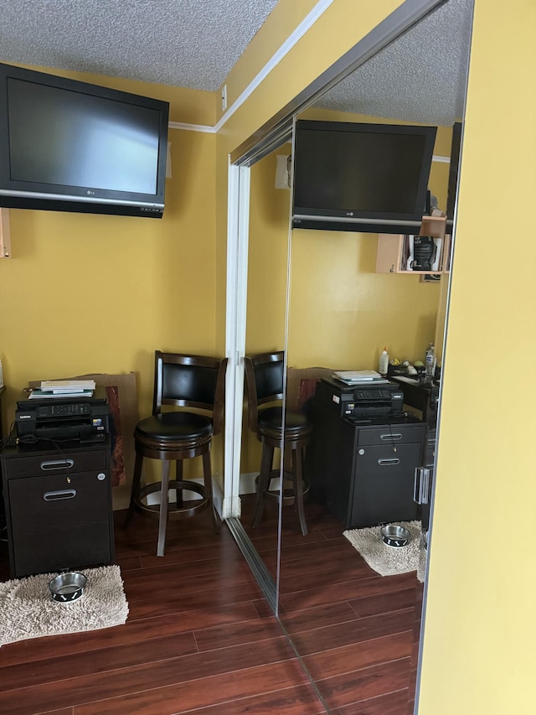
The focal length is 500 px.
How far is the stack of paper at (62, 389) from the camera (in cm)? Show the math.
Edge pixels: (29, 390), (95, 388)
Real span ≈ 34.8 cm
Span in the image = √((95 - 29)² + (390 - 388)²) = 66 px
Distance from the camera = focal length × real span / span in the image = 500 × 34.8 / 66 = 263.6 cm
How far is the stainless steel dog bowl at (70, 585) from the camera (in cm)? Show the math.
Edge pixels: (48, 586), (86, 586)
Real span ≈ 17.2 cm
Span in the image = 86 - 48 = 38 px
Distance from the camera = focal length × real span / span in the image = 500 × 17.2 / 38 = 226.3 cm
